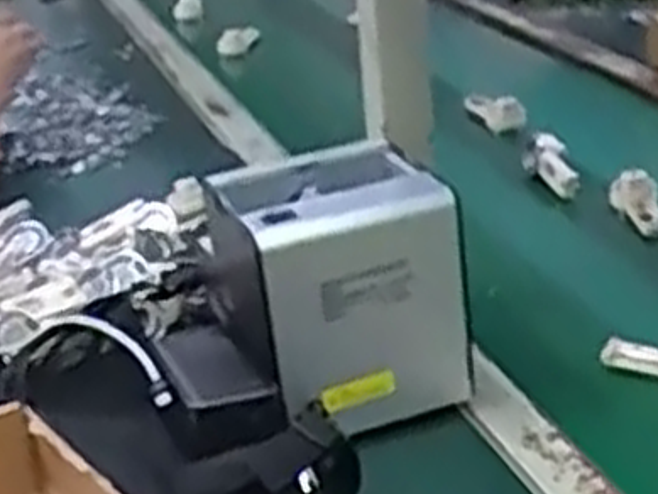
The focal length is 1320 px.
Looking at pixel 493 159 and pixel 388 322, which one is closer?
pixel 388 322

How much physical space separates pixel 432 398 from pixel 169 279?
0.828ft

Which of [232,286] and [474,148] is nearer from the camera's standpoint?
[232,286]

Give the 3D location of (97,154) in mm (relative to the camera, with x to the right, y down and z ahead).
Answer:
(-247, -98, 1416)

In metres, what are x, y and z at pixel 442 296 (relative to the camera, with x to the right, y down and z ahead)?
(0.069, 0.031, 0.805)

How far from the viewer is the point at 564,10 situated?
6.598 feet

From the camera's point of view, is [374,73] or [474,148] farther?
[474,148]

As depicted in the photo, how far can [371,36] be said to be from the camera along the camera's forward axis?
889mm

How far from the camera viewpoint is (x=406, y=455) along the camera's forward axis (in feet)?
2.590

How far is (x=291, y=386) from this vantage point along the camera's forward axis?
78.6cm

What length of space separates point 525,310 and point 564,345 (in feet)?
0.246

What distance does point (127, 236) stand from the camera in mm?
1122

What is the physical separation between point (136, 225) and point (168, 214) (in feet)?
0.111

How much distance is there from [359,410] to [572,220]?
1.488 ft

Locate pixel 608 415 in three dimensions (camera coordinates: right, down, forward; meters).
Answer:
(0.186, 0.112, 0.872)

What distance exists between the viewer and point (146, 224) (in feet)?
3.660

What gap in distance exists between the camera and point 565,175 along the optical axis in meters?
1.231

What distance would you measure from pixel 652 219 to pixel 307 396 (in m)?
0.464

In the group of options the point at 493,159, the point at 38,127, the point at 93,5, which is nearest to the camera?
the point at 493,159

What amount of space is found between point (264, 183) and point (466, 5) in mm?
1200

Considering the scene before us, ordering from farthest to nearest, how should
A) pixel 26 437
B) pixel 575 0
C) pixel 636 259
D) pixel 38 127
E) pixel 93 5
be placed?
pixel 93 5 > pixel 575 0 > pixel 38 127 > pixel 636 259 > pixel 26 437

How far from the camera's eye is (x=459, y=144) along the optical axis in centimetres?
137.7

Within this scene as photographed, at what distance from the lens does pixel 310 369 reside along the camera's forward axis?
78.6 centimetres
